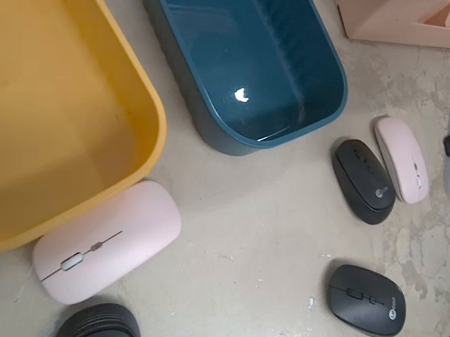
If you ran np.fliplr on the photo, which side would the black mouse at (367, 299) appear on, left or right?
left

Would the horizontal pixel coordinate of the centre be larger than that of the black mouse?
no

